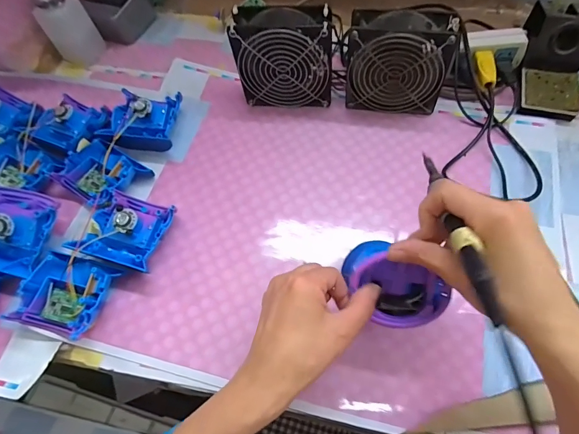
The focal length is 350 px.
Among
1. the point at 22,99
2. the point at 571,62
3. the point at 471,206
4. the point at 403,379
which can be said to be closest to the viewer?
the point at 471,206

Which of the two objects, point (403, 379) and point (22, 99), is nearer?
point (403, 379)

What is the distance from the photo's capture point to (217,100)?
52.0cm

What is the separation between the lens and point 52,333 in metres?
0.373

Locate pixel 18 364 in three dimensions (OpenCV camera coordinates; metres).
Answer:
(-0.271, 0.148, 0.363)

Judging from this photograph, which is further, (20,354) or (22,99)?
(22,99)

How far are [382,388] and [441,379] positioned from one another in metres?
0.057

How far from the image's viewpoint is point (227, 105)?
0.512 metres

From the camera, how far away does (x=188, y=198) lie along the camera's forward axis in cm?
43.9

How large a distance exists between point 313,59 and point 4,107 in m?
0.409

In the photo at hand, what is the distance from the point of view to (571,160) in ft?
1.330

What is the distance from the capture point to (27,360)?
1.186ft

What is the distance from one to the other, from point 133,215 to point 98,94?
241 mm

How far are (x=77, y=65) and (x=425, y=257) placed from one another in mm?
601

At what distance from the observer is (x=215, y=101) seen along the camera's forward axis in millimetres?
519

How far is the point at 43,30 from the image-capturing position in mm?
533

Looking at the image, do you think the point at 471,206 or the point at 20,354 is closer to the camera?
the point at 471,206

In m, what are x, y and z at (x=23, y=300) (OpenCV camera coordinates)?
(-0.264, 0.084, 0.362)

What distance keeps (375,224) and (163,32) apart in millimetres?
481

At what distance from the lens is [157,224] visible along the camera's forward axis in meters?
0.397

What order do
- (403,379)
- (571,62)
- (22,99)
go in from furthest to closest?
1. (22,99)
2. (571,62)
3. (403,379)

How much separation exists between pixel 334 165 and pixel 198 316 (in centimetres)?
24.1

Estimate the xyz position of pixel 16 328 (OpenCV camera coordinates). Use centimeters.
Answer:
(-28.9, 11.9, 38.5)
